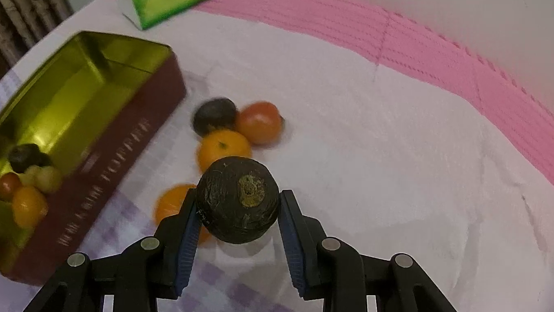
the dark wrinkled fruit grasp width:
3.6 cm
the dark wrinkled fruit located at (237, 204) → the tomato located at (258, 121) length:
8.7 cm
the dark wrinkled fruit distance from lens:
9.9 cm
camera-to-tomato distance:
17.7 cm
